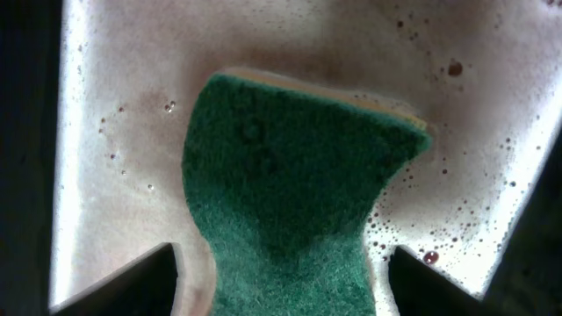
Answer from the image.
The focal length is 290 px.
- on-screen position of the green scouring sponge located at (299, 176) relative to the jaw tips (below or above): above
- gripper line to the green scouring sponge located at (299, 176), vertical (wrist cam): 3 centimeters up
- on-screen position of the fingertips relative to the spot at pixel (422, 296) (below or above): above
